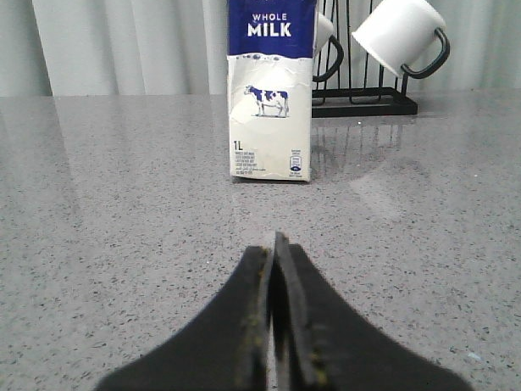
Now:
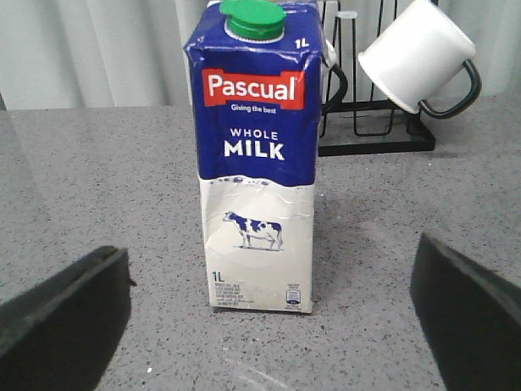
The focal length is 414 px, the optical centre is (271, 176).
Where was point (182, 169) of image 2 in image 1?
[205, 123]
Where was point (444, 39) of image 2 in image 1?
[419, 10]
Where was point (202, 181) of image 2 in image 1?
[229, 58]
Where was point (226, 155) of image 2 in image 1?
[249, 35]
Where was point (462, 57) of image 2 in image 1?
[433, 25]
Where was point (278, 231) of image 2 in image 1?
[285, 98]
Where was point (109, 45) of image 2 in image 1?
[147, 39]
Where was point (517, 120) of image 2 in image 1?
[489, 100]
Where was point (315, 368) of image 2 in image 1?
[312, 205]
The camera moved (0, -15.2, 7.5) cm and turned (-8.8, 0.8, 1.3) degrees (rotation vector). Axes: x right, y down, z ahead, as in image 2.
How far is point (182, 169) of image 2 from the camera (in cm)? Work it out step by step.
Match in image 1: (205, 123)
Lens distortion: small
Corrected for the turn = (205, 123) rotated by (8.8, -0.8, -1.3) degrees = (195, 58)
Parallax in y = 58 - 169 = -111 px
Pixels from centre = 58 - 176 = -118 px
Depth = (focal length × move down - pixels from centre × move ahead) / parallax = (414 × (-15.2) - (-118) × 7.5) / (-111) = (-6292.8 - (-885)) / (-111) = -5407.8 / (-111) = 48.7 cm
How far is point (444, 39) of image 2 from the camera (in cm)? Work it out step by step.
Match in image 1: (419, 10)
Lens distortion: small
Corrected for the turn = (419, 10) rotated by (8.8, -0.8, -1.3) degrees = (419, -72)
Parallax in y = -72 - 39 = -111 px
Pixels from centre = -72 - 176 = -248 px
Depth = (focal length × move down - pixels from centre × move ahead) / parallax = (414 × (-15.2) - (-248) × 7.5) / (-111) = (-6292.8 - (-1860)) / (-111) = -4432.8 / (-111) = 39.9 cm
